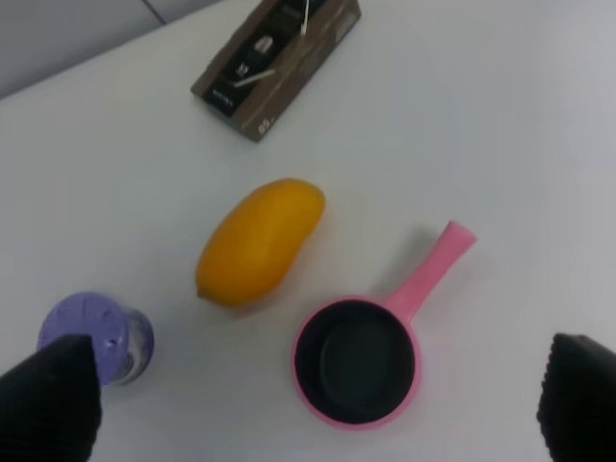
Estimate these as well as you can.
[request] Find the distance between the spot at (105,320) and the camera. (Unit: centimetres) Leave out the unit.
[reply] 43.7
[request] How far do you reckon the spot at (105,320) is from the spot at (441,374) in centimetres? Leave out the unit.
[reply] 24.9
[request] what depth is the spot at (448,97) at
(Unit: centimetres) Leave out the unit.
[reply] 46.6
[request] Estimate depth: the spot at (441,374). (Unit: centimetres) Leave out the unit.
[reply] 40.9
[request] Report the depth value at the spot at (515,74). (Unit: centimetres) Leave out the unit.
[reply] 45.6
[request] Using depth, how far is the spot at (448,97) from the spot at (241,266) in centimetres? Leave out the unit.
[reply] 21.3
